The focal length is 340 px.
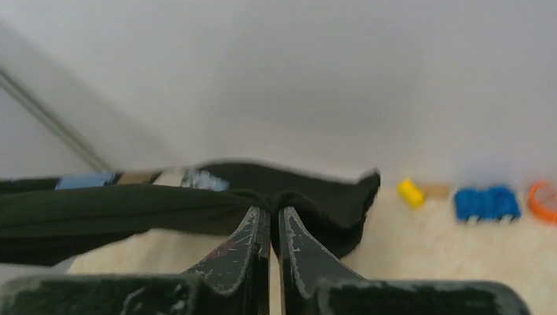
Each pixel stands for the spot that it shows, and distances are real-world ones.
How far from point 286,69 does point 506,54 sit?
297 millimetres

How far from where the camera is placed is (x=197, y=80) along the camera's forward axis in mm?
617

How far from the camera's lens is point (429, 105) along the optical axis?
0.50m

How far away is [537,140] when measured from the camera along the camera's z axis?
490 millimetres

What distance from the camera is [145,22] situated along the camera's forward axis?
1.822 feet

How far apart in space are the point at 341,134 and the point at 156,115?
1.314 ft

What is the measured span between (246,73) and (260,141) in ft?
0.55

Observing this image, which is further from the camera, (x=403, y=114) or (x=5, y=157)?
(x=5, y=157)

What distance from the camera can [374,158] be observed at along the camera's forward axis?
62.9 cm

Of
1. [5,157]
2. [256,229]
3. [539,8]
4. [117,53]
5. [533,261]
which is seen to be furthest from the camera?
[5,157]

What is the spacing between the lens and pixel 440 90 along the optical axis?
47.8 cm

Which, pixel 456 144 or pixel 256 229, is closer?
pixel 256 229

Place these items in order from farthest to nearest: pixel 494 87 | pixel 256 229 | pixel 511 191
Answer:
pixel 511 191, pixel 494 87, pixel 256 229

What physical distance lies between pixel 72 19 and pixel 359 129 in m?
0.54

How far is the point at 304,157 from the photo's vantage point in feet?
2.27

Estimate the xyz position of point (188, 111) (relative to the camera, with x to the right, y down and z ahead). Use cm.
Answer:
(-18.4, -9.4, 69.3)

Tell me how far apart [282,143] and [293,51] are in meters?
0.22

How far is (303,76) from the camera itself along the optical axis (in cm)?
53.6

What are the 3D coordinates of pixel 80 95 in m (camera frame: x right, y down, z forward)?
(-0.448, -0.140, 0.771)

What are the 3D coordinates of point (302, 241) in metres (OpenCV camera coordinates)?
(0.007, 0.025, 0.099)

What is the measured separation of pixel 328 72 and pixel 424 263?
34.9cm

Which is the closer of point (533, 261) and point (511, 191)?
point (533, 261)

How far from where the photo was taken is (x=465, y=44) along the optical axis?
41.9 centimetres
